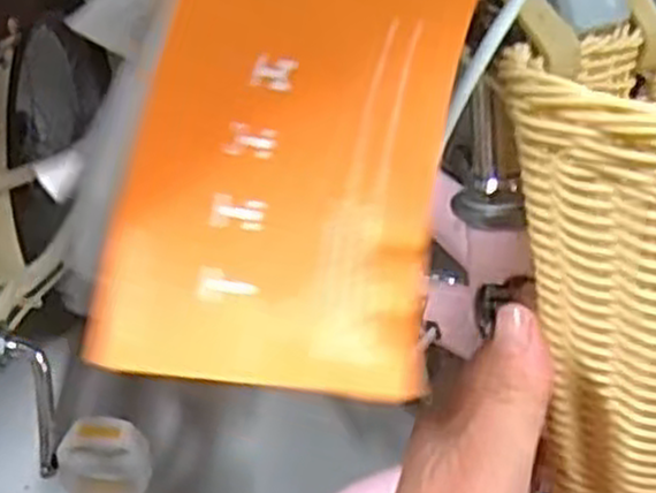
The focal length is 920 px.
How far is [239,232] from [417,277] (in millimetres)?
54

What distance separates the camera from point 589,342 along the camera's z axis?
1.005 ft

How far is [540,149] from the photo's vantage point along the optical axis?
295mm

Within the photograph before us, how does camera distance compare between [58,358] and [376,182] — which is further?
[58,358]

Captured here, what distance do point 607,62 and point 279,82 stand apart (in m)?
0.17

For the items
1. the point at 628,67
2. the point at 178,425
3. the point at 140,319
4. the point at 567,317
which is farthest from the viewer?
the point at 178,425

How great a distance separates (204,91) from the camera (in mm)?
242

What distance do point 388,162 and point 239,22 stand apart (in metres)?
0.06

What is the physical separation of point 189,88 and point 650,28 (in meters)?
0.23

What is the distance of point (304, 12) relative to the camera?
24.5 cm

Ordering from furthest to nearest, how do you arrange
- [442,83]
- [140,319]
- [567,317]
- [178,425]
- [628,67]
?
[178,425] > [628,67] > [567,317] > [442,83] > [140,319]

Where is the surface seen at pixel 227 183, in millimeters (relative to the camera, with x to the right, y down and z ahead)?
(-28, -18, 257)

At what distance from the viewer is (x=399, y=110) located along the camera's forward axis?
0.27 meters

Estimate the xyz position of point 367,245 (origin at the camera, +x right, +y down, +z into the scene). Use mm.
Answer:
(12, 0, 271)

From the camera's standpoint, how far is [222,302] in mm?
254

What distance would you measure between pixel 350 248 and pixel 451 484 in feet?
0.24

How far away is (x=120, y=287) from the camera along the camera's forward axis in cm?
24.5

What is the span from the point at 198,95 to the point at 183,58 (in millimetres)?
12

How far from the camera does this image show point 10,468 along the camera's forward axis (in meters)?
0.96

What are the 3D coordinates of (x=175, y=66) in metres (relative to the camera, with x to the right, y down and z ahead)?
(-0.039, -0.046, 0.233)

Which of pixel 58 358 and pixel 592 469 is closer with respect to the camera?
pixel 592 469

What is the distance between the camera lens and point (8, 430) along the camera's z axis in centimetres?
99.3

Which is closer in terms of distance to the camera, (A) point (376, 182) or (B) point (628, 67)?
(A) point (376, 182)
